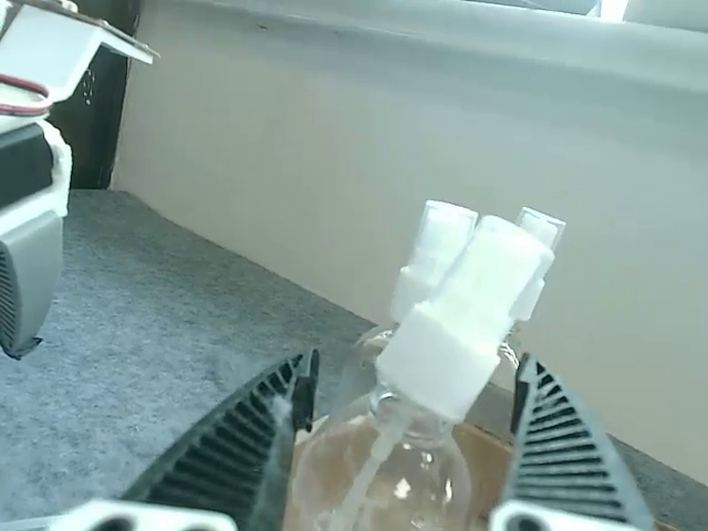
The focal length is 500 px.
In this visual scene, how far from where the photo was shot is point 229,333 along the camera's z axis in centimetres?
35.2

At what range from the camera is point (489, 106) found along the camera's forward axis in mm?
390

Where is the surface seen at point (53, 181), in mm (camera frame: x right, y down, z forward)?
(-110, -30, 176)

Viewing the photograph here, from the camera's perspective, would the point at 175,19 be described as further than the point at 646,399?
Yes

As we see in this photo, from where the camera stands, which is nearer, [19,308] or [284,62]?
[19,308]

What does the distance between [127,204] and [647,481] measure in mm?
582

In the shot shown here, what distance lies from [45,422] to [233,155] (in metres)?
0.362

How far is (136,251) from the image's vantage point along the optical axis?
458 mm

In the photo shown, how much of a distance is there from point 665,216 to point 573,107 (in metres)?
0.098

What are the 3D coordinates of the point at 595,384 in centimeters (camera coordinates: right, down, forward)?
(16.7, 8.6, 36.4)

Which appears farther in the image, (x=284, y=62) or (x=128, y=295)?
(x=284, y=62)

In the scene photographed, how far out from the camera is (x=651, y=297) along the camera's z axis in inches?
13.48

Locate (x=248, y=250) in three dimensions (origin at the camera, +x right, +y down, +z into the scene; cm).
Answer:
(-12.5, -1.7, 53.0)

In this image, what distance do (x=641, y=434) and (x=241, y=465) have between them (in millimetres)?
350

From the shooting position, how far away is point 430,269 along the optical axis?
158 mm

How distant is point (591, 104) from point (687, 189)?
8.6cm

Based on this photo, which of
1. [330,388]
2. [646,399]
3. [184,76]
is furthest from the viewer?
[184,76]

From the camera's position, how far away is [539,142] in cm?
37.3

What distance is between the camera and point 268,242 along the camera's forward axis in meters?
0.515

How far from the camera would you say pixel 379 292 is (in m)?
0.451

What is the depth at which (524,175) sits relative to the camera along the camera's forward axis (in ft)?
1.246

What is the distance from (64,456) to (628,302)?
0.344 metres

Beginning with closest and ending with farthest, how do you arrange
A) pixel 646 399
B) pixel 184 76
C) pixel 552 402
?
1. pixel 552 402
2. pixel 646 399
3. pixel 184 76
